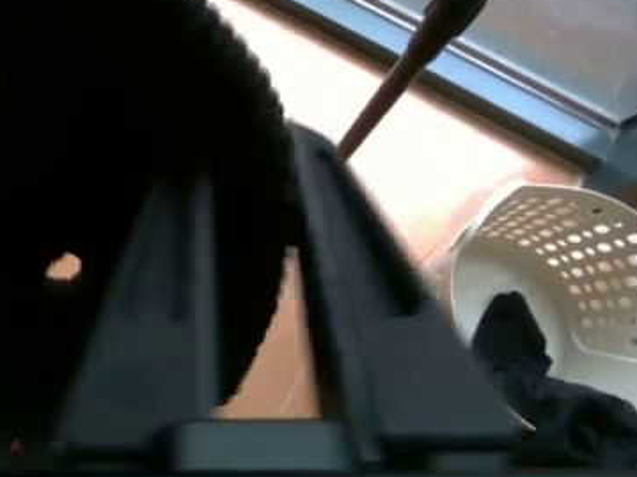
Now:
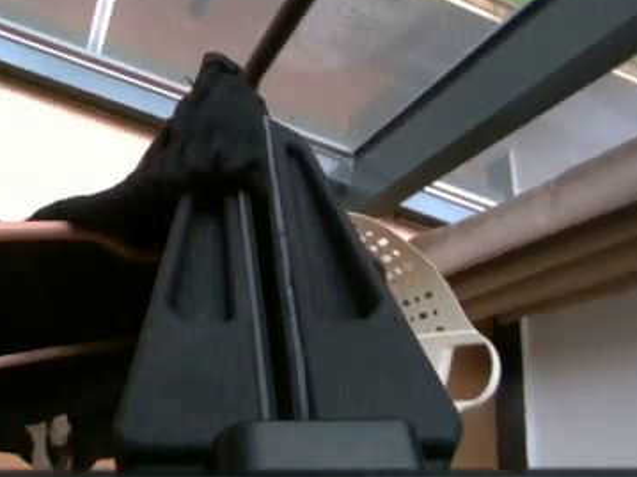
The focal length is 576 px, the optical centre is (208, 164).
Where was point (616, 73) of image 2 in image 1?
out of view
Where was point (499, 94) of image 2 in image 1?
out of view
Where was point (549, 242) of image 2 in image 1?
out of view
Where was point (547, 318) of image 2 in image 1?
out of view
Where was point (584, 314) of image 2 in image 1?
out of view
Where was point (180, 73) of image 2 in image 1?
out of view
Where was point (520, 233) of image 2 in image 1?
out of view
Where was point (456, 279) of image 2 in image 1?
out of view
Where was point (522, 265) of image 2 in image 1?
out of view
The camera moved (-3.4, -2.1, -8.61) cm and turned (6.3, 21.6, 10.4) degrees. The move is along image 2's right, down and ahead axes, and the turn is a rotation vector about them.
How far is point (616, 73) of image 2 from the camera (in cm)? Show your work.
Match in image 1: out of view, so can't triangulate
Depth by eye ≈ 100.5 cm
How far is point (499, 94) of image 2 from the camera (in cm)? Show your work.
Match in image 1: out of view, so can't triangulate
Depth by eye ≈ 99.3 cm
